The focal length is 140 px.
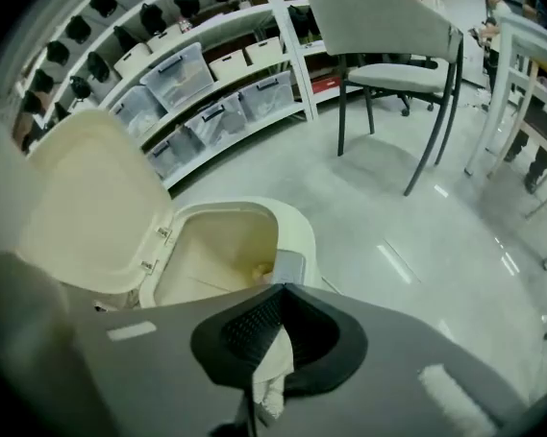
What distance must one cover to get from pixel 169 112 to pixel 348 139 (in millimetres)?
1241

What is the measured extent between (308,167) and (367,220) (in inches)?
18.08

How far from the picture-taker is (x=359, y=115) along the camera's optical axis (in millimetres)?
944

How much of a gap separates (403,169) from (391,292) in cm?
59.1

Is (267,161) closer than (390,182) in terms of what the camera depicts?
No

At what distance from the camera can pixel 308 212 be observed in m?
0.634

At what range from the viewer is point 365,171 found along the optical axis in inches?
24.63

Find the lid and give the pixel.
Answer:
[91,209]

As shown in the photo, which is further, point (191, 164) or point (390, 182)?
point (191, 164)

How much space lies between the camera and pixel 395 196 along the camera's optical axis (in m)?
0.498

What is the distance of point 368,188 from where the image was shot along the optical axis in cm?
57.2

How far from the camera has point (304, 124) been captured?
114.4 cm

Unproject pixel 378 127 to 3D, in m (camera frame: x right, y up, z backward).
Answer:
(0.744, 0.658, -0.777)

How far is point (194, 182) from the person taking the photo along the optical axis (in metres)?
1.284

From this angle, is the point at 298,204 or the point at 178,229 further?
the point at 298,204

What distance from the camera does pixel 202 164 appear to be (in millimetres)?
1460

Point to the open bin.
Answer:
[298,229]

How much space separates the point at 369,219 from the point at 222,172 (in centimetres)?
112.3

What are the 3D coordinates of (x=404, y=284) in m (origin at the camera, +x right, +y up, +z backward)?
(0.416, -0.221, -0.340)
